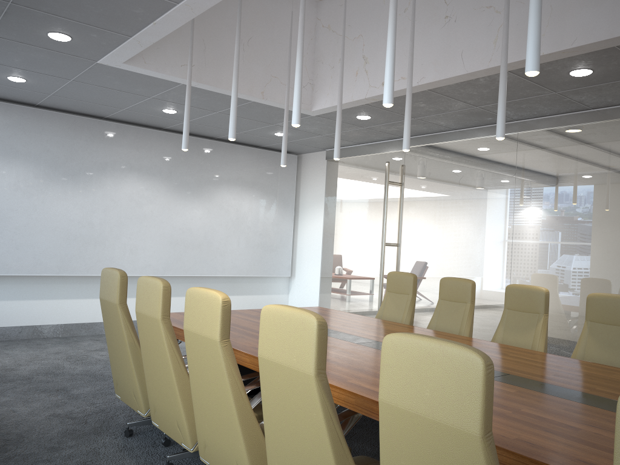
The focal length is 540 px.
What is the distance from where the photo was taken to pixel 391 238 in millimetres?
8991

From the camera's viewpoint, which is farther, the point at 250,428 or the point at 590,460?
the point at 250,428

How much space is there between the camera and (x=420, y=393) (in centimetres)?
182

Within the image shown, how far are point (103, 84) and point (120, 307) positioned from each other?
3643mm

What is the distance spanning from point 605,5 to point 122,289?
4.50 m

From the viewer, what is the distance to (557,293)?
676cm

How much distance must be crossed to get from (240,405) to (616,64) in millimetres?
4545

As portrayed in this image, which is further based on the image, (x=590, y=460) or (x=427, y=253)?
(x=427, y=253)

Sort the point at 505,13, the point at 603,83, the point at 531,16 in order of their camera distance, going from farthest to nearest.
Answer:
the point at 603,83, the point at 505,13, the point at 531,16

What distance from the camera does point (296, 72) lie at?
4.29 m

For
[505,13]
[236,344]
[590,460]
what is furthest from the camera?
[505,13]

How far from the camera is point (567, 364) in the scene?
403 centimetres

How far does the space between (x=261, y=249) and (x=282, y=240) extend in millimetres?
522

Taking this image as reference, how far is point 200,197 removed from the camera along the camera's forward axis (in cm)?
963

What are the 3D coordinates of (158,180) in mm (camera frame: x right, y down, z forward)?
(-2568, -880, 9128)

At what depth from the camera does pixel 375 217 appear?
30.5 ft

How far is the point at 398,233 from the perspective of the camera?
29.1 feet

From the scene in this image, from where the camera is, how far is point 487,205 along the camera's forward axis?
7.61 metres

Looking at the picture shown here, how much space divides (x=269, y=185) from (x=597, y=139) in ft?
19.3

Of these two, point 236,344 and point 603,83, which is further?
point 603,83

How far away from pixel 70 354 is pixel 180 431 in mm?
4366

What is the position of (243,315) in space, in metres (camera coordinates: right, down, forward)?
(-0.70, 0.87, 5.66)

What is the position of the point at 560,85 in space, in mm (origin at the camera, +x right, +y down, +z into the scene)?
(2635, -1552, 5652)
